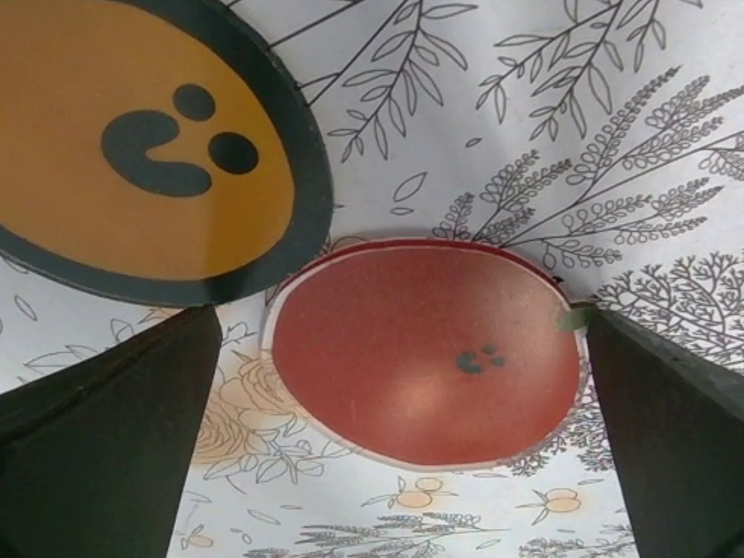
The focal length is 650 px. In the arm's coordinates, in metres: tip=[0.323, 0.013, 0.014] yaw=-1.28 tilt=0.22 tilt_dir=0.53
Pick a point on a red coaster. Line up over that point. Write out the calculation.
Red coaster: at (428, 363)
Spot straight below the gripper: (402, 313)
Gap right in the picture ≈ 0.006 m
Gap up in the picture ≈ -0.018 m
Picture right, in the arm's axes = (cos(yaw), sin(yaw)) = (cos(-1.28), sin(-1.28)) = (0.287, -0.958)
Picture up, in the arm's axes = (-sin(yaw), cos(yaw)) = (0.958, 0.287)
Move = gap right * picture right + gap up * picture up = 0.006 * (0.287, -0.958) + (-0.018) * (0.958, 0.287) = (-0.016, -0.011) m
Target = tip + move = (0.323, 0.013) + (-0.016, -0.011) = (0.307, 0.002) m
Length of the move = sqrt((-0.016)^2 + (-0.011)^2) = 0.019 m
Lined up to begin with (within 0.02 m)? 0.019 < 0.02, so yes
